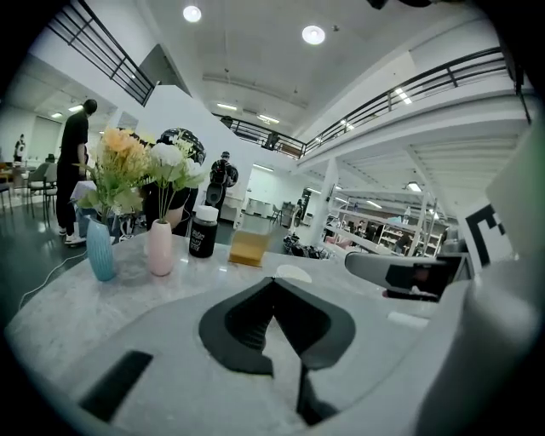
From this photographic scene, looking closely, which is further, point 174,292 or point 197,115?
point 197,115

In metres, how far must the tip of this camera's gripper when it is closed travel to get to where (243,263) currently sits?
0.349

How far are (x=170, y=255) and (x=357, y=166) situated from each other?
4323mm

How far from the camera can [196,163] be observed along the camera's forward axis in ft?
0.890

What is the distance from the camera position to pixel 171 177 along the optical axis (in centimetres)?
23.1

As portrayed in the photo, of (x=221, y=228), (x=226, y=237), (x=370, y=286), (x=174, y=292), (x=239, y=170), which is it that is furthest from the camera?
(x=239, y=170)

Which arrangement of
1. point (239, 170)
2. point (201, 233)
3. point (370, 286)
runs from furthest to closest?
point (239, 170), point (370, 286), point (201, 233)

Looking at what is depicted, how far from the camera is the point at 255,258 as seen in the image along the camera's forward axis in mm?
468

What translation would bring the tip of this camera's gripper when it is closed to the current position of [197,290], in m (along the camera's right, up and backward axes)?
(-0.178, -0.117, -0.131)

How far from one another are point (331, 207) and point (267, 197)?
3.121 metres

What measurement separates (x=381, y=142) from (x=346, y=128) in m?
1.581

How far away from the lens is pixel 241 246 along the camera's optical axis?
43.8 cm

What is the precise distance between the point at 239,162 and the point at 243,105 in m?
4.698

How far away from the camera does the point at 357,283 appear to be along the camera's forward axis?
457 millimetres

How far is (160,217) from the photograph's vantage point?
236 mm

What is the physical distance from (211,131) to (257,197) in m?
3.142

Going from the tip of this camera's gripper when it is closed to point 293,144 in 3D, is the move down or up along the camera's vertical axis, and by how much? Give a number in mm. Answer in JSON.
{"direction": "up", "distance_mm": 3012}

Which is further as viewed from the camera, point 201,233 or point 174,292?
point 201,233

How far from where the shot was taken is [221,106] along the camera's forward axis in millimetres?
5350

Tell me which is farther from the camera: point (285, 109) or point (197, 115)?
point (285, 109)

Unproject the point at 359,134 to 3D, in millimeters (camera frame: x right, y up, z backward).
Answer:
(1675, 1553, -1965)

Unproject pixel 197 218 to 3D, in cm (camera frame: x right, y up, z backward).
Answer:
(-23.0, -1.0, -35.8)

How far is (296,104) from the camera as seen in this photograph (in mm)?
4767

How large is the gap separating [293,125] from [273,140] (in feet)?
7.835

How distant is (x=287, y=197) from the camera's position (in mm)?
5643

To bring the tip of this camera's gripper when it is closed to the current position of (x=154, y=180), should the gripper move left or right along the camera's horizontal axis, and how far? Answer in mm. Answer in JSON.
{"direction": "left", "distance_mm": 269}

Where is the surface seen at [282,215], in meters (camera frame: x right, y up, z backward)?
(0.405, 0.010, -5.530)
